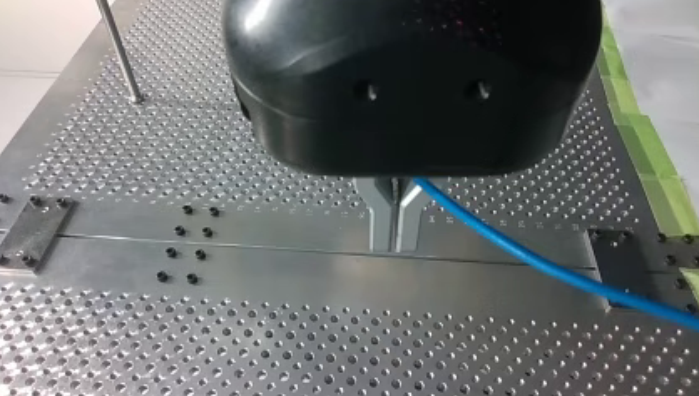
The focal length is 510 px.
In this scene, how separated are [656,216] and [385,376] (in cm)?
37.1

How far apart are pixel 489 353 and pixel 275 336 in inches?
7.86

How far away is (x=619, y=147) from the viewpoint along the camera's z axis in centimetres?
65.7

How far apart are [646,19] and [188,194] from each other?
2.705 feet

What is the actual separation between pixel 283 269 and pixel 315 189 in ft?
0.388

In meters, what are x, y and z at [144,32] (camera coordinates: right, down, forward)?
(-0.327, -0.265, 0.829)

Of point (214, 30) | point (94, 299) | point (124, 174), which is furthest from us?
point (214, 30)

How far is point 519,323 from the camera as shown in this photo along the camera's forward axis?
48.7 centimetres

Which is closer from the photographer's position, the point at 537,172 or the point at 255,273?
the point at 255,273

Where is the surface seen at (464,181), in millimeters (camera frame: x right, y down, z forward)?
(139, -20, 616)

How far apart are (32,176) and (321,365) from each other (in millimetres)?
423

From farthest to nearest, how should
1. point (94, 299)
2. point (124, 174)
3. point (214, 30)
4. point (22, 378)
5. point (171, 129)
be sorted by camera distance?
point (214, 30) → point (171, 129) → point (124, 174) → point (94, 299) → point (22, 378)

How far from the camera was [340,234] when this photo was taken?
558 mm

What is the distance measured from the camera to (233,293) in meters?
0.506

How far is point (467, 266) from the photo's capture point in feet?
1.743

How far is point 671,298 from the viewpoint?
1.662 ft

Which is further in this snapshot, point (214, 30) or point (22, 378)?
point (214, 30)

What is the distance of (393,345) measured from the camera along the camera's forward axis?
476 mm

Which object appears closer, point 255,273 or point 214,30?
point 255,273

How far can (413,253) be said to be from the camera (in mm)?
541

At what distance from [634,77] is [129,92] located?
73.9cm

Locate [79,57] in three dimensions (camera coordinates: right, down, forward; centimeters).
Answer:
(-40.7, -21.1, 78.0)

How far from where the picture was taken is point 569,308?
0.499 meters
